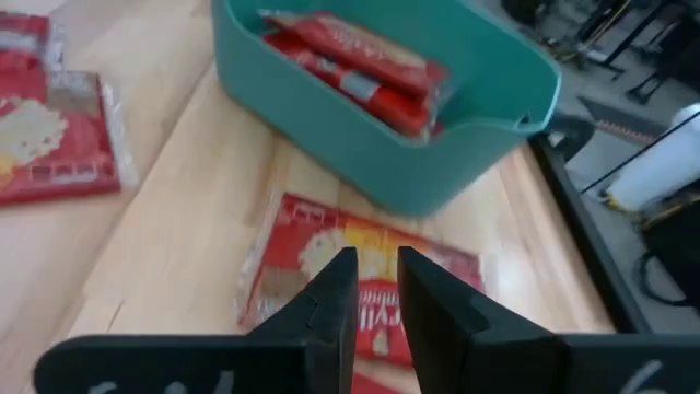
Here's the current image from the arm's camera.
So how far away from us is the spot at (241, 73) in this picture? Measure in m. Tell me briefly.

From the viewpoint of this photo, the spot at (241, 73) is 0.282 m away.

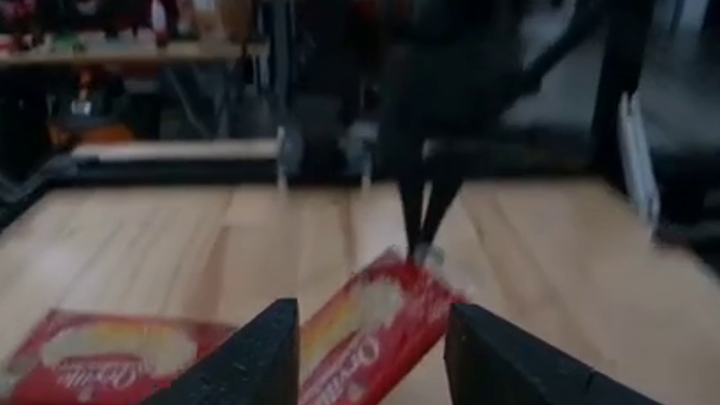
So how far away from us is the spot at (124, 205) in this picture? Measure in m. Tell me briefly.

From the viewpoint of this photo, the spot at (124, 205) is 0.680 m away.

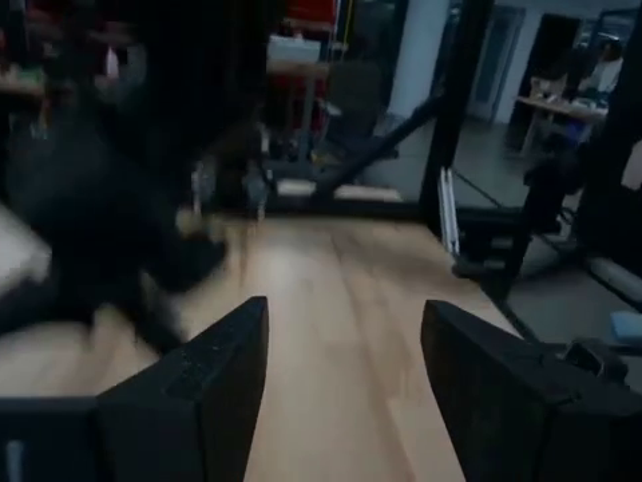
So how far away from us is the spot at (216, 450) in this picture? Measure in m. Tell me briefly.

From the viewpoint of this photo, the spot at (216, 450) is 0.066 m away.

